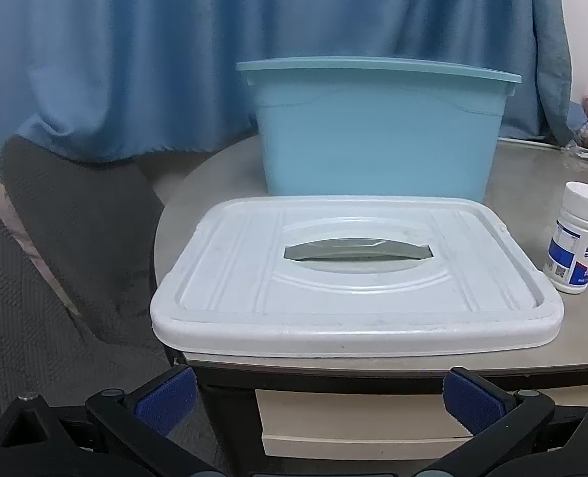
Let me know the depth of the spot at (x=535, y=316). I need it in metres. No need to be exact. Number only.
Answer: 0.24
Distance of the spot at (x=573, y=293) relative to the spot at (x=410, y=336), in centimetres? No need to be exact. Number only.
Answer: 18
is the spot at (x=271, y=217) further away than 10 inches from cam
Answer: Yes
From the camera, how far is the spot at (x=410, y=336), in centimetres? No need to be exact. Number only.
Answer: 24
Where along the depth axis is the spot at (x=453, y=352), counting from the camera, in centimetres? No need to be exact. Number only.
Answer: 24
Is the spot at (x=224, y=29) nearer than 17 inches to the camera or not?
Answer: No
